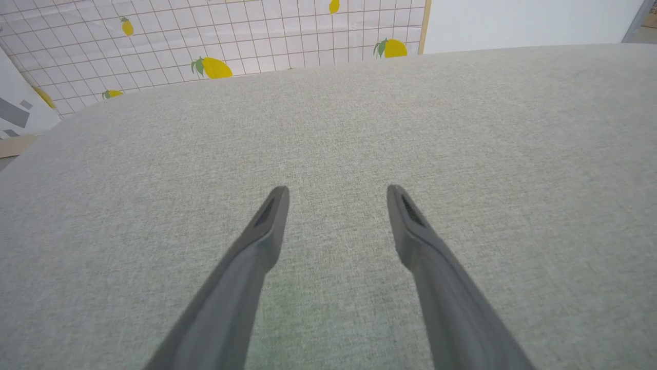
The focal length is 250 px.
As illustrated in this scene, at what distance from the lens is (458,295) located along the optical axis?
0.200ft

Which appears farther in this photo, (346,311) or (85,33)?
(85,33)

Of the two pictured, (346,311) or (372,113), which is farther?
(372,113)

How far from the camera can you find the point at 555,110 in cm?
21.7

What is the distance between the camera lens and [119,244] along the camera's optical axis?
0.147 m

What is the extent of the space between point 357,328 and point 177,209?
0.130 m

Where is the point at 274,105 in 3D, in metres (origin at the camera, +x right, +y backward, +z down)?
(-0.053, -0.254, -0.070)

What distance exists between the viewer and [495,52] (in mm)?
350

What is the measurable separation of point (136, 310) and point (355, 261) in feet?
0.369

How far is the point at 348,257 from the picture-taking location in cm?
13.2

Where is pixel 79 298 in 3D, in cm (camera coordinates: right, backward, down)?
(-13.1, -12.6, 6.6)

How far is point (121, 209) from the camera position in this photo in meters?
0.167

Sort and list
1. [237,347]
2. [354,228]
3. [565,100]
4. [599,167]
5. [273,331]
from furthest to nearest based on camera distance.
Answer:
1. [565,100]
2. [599,167]
3. [354,228]
4. [273,331]
5. [237,347]

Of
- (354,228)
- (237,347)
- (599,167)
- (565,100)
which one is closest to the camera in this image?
(237,347)

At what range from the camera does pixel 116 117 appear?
277mm

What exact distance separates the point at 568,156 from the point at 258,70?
0.829m

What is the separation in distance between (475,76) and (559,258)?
22.6 cm

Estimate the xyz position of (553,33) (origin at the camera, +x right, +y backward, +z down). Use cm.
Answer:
(100.3, -105.8, -62.3)

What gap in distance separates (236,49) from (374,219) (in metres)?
0.812

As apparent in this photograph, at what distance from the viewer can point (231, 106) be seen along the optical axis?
0.260m

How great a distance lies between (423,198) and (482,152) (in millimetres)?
67

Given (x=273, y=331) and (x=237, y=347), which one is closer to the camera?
(x=237, y=347)

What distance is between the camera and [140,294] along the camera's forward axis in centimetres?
12.5
